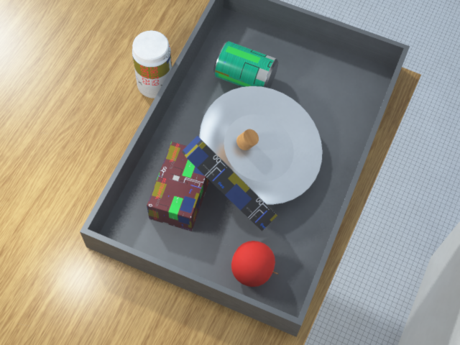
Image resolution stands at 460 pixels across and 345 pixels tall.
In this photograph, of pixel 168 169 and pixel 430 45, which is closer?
pixel 168 169

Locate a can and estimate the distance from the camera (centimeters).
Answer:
(244, 66), 138.4 centimeters

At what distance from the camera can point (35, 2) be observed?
60.17 inches

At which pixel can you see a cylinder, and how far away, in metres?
(247,139), 1.309 metres

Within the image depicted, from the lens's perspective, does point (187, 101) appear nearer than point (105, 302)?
No

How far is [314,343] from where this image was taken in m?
2.035

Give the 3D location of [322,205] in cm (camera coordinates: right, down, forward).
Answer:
(17.0, 6.1, 133.5)

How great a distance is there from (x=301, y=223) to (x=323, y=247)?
2.30 inches

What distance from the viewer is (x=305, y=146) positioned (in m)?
1.362

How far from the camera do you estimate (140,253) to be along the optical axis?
1208 mm

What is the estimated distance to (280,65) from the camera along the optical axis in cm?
147.1

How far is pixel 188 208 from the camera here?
1.259 m

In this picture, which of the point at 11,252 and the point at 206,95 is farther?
the point at 206,95

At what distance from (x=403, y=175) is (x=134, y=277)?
1.247 metres

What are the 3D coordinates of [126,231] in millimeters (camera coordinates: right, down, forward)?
(-185, 106, 1301)

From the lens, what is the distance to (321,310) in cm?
207.8

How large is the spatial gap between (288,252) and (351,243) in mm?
919

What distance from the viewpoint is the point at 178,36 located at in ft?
4.921

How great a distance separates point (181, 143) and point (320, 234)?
315 millimetres
